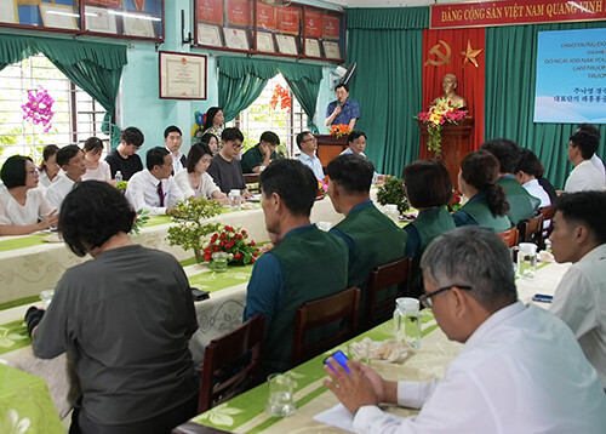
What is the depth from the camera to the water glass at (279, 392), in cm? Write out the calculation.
Edge pixels: (282, 373), (281, 417)
Real size parallel to the image plane: about 11.7 cm
Size in the image = sqrt((282 - 281)^2 + (417 - 373)^2) = 44 px
Focal length: about 660 px
Depth = focal length * real size / size in the image = 660 * 11.7 / 44 = 175.5 cm
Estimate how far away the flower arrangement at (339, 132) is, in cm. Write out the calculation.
Edge pixels: (329, 132), (351, 129)
Real size parallel to the image plane: about 31.0 cm
Size in the image = sqrt((351 - 329)^2 + (132 - 129)^2) = 22 px
Depth = focal length * real size / size in the image = 660 * 31.0 / 22 = 930.0 cm
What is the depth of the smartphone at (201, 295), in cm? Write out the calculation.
Edge pixels: (191, 294), (209, 294)
Real size parallel to the image plane: about 7.9 cm
Size in the image = 209 - 191 = 18 px
Depth = focal length * real size / size in the image = 660 * 7.9 / 18 = 289.7 cm
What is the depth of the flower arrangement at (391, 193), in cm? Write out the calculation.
Edge pixels: (399, 178), (399, 214)
Real size parallel to the image plane: about 28.5 cm
Size in the image = 214 - 178 = 36 px
Depth = focal length * real size / size in the image = 660 * 28.5 / 36 = 522.5 cm
